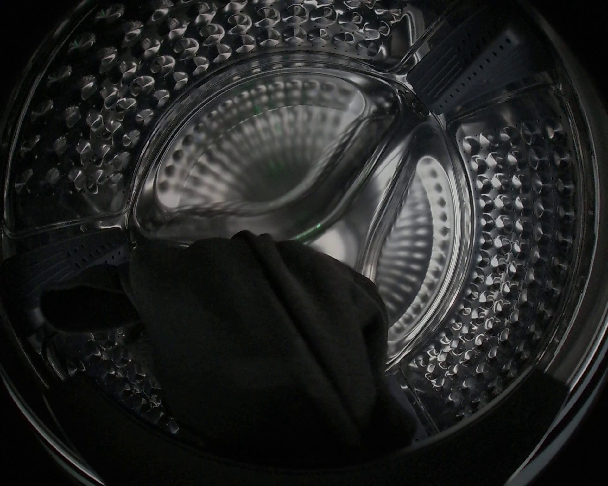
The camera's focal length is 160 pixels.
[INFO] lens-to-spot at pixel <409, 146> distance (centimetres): 16.4
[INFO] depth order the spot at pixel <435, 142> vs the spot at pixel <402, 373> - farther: spot at pixel <402, 373>
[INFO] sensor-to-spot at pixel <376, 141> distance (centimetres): 15.7
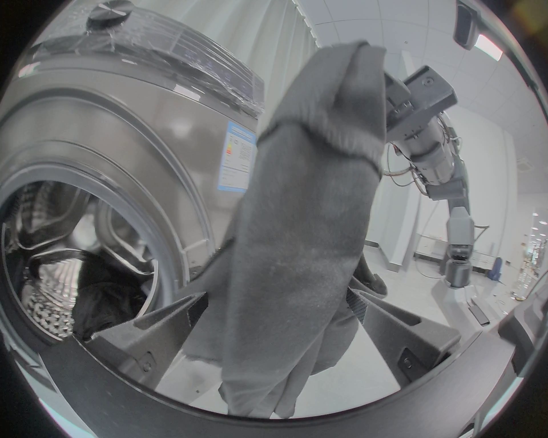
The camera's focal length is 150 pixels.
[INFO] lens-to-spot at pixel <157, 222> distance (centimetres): 15.7
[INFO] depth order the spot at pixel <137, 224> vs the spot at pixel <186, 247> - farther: spot at pixel <186, 247>
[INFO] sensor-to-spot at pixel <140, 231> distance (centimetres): 13.7
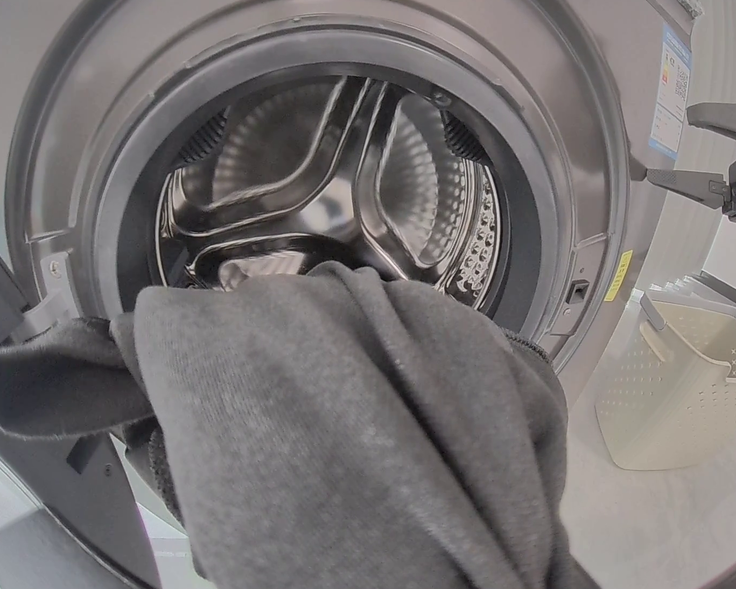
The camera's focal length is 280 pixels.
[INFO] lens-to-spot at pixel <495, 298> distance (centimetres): 24.8
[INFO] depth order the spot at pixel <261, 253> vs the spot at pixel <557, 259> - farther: spot at pixel <261, 253>
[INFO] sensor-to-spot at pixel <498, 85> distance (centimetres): 11.1
